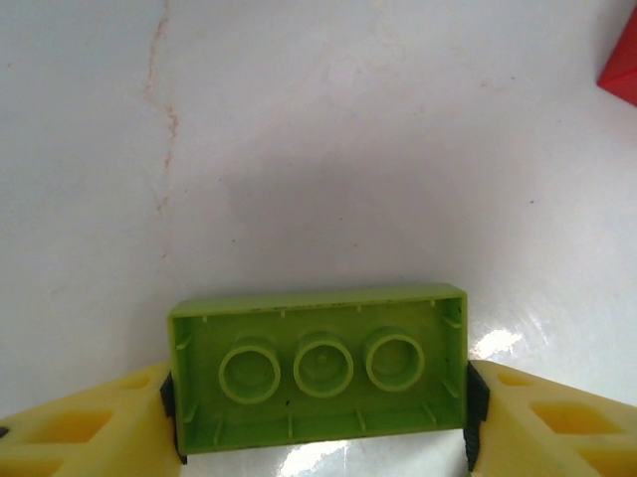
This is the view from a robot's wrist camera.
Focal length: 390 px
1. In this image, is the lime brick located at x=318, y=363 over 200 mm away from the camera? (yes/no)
No
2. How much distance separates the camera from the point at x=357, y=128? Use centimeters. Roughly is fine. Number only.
9
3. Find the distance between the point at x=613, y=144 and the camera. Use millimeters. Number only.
97
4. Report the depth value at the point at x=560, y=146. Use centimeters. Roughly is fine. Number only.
10
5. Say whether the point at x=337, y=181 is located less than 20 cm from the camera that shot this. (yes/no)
Yes
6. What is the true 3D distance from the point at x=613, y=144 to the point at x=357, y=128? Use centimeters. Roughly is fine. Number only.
7
